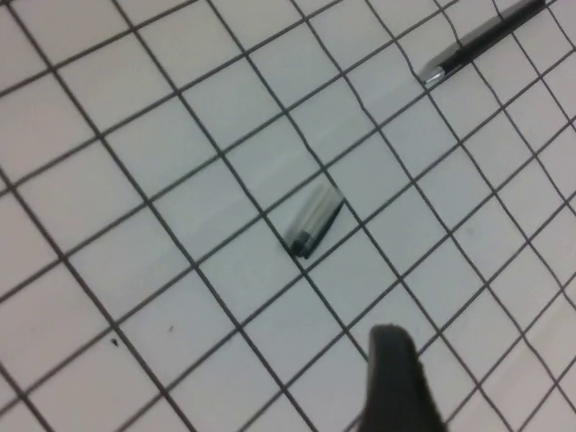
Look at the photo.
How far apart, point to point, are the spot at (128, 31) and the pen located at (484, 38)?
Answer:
Approx. 27.3 cm
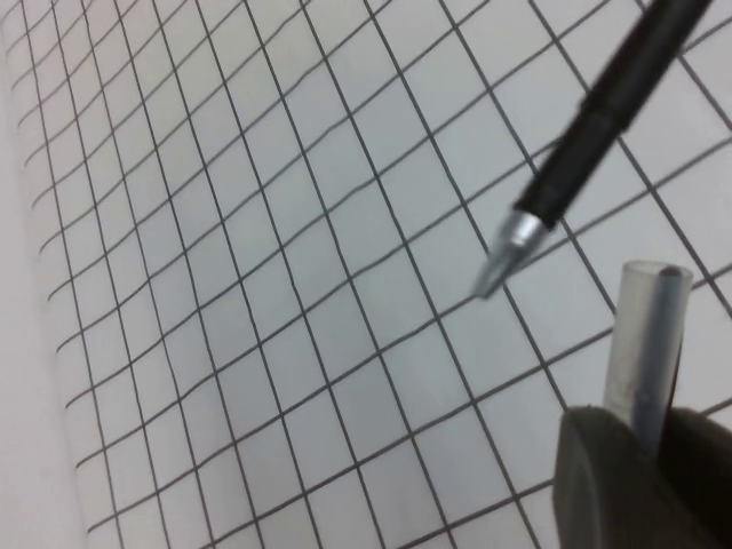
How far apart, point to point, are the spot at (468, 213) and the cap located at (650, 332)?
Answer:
Approx. 32.4 cm
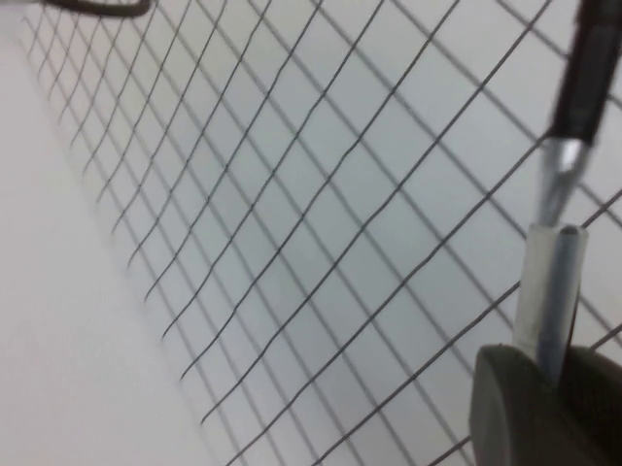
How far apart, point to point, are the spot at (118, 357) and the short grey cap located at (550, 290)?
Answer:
Approx. 58.5 cm
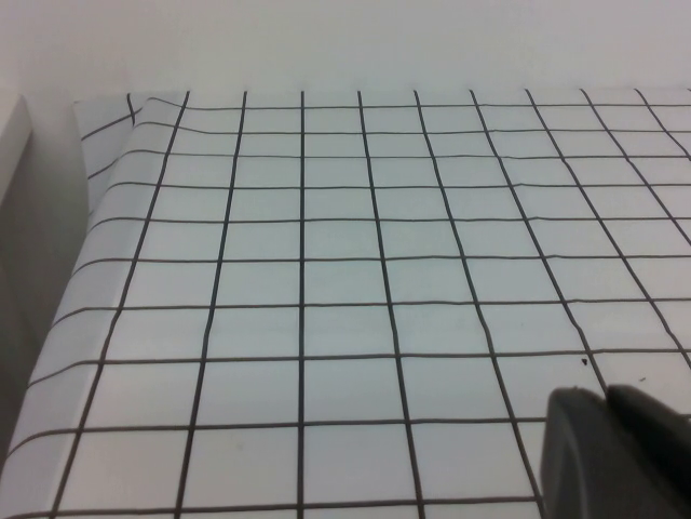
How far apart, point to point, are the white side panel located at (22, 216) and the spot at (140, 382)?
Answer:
Approx. 37.9 cm
